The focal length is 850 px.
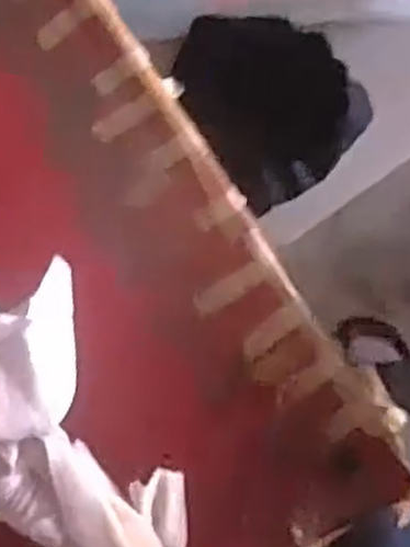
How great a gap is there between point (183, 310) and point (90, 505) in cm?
13.1

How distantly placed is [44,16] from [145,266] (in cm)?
14.2

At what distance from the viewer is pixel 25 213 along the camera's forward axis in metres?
0.445

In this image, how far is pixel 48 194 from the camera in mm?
442

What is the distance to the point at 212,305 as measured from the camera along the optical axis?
445mm

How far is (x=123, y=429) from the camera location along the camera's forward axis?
1.489ft

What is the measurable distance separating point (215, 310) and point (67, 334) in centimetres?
11.2

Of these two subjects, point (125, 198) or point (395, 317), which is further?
point (395, 317)

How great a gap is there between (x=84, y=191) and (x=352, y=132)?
21.5 centimetres

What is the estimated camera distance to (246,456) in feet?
1.491

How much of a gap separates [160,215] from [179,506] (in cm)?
13.9

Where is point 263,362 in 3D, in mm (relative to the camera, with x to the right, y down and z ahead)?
(30, 44, 448)

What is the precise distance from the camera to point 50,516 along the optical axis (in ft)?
1.125

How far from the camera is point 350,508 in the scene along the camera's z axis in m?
0.449

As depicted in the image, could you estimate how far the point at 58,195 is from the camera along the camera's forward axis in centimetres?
44.2

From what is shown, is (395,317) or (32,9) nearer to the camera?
(32,9)

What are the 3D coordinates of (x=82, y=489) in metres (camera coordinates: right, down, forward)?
(-0.046, 0.080, 0.338)

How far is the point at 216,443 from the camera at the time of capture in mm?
455

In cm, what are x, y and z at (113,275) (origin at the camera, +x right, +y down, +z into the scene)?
(-4.7, 0.1, 44.3)

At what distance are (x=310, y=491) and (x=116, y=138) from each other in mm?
202
